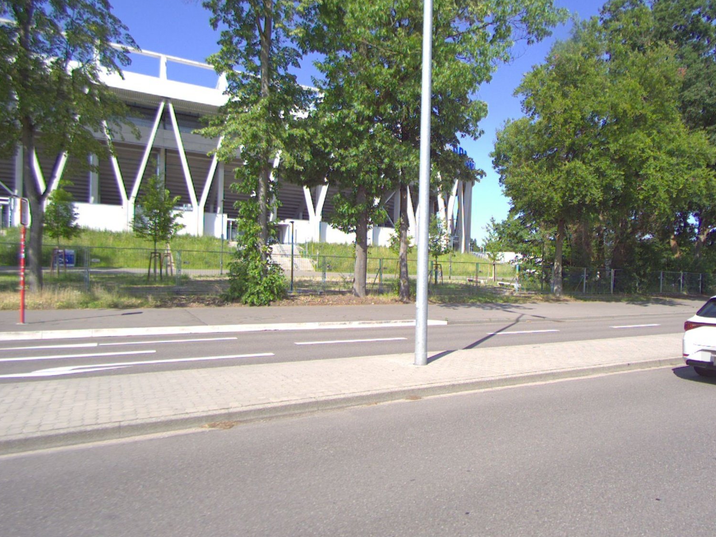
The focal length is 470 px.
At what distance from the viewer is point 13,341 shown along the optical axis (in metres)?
10.3

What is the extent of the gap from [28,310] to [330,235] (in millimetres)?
57742

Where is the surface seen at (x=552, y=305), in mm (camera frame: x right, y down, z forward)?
(9770, 1759, 23135)

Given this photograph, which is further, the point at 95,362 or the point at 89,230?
the point at 89,230

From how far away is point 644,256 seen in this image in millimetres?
38113

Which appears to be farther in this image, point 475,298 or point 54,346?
point 475,298

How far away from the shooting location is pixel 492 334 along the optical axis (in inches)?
497

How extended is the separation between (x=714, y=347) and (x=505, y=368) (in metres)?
2.73

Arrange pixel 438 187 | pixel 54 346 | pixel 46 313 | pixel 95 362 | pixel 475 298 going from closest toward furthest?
1. pixel 95 362
2. pixel 54 346
3. pixel 46 313
4. pixel 438 187
5. pixel 475 298

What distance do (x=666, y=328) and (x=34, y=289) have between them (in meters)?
19.0

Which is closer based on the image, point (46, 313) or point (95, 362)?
point (95, 362)

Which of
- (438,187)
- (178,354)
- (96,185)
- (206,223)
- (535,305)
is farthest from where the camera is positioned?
(96,185)

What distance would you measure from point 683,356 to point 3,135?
2230 cm

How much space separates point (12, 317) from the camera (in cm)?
1298

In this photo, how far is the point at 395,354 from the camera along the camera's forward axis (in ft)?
27.5

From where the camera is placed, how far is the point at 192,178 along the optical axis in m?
75.4

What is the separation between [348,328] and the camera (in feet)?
44.8

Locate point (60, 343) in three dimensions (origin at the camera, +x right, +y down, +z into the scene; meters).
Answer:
(-6.24, 1.51, 10.22)

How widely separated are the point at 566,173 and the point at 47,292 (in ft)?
75.2

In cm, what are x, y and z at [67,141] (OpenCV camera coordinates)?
(-982, -411, 1656)

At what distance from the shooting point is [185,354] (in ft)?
29.8

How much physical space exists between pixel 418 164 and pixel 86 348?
731 cm

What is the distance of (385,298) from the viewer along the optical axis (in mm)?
21885
